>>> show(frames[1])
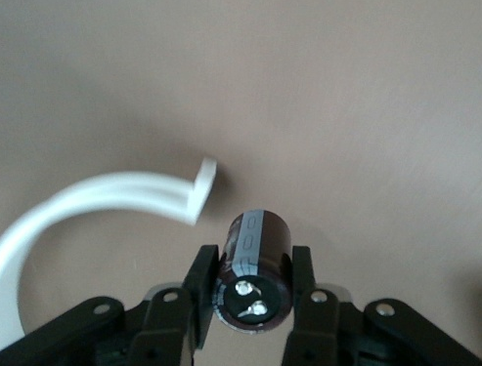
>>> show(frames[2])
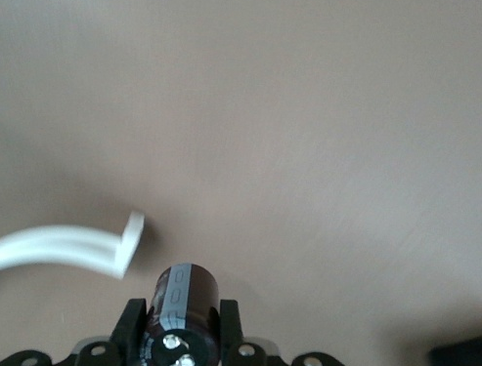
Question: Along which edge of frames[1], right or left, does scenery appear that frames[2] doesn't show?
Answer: Left

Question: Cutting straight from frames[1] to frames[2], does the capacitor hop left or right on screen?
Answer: Left

